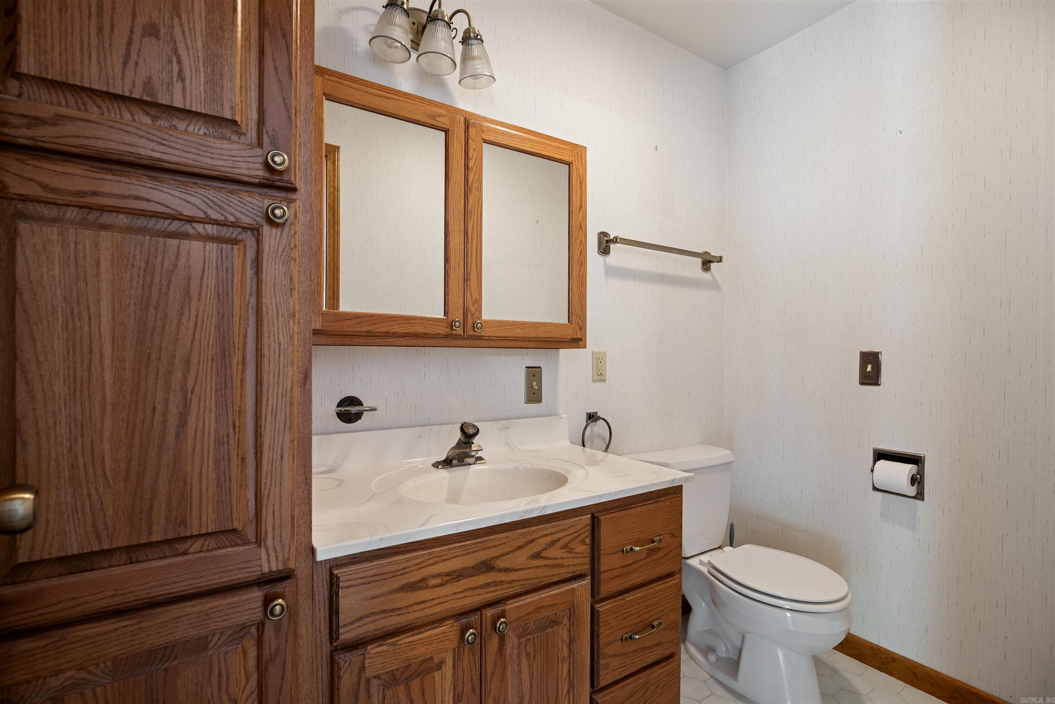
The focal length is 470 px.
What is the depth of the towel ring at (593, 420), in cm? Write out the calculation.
Endpoints: (603, 417), (603, 452)
Real size ~ 13.0 cm
Size in the image = 452 - 417 = 35 px
Distance from the camera = focal length * real size / size in the image = 470 * 13.0 / 35 = 174.6 cm
